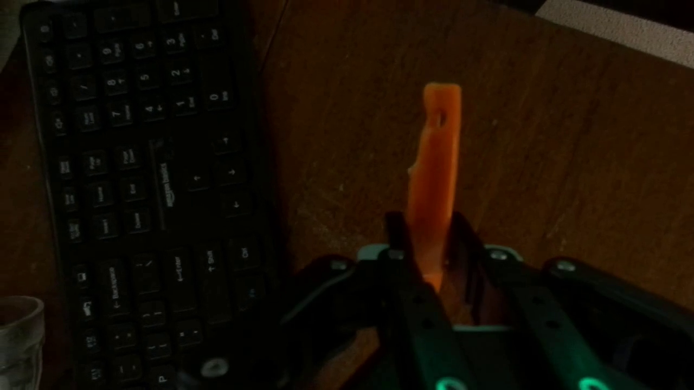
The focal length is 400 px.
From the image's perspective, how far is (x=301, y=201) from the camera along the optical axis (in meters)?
0.250

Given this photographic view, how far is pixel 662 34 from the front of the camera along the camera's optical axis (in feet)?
1.185

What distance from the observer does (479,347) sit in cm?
9.0

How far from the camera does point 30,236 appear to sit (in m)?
0.262

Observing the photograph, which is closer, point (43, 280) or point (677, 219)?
point (677, 219)

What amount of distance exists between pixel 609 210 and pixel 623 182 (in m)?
0.019

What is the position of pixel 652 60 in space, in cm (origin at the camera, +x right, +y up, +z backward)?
(18.1, 8.1, -23.8)

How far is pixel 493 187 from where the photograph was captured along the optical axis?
0.796 ft

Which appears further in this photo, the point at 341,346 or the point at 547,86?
the point at 547,86

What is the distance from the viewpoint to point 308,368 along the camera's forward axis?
0.103 metres

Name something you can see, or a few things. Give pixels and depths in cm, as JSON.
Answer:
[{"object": "fish slice", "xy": [435, 173], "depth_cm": 15.2}]

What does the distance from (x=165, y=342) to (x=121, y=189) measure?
3.67 inches

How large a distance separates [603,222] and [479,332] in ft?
0.615

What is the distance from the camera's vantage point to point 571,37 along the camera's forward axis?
0.791ft

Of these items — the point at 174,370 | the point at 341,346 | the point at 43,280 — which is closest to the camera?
the point at 341,346

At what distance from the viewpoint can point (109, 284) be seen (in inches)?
9.17

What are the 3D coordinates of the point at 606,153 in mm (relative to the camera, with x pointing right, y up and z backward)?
(154, 26, -239)

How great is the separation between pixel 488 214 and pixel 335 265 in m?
0.153
